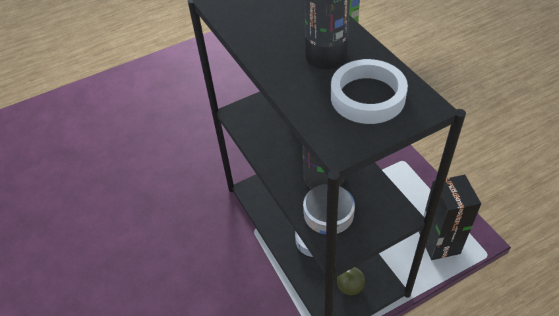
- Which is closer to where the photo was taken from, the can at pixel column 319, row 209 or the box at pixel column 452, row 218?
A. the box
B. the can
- B. the can
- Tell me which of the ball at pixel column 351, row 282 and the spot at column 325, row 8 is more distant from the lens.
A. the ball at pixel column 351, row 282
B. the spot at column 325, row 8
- A. the ball at pixel column 351, row 282
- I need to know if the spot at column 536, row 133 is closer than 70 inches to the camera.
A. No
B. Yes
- A. No
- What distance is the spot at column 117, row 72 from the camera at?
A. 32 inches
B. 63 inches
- B. 63 inches
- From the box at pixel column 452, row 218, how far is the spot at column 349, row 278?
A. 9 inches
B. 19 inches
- A. 9 inches
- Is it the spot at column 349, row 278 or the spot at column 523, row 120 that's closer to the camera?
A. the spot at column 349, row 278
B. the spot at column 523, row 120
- A. the spot at column 349, row 278
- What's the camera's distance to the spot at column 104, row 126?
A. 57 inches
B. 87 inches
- A. 57 inches
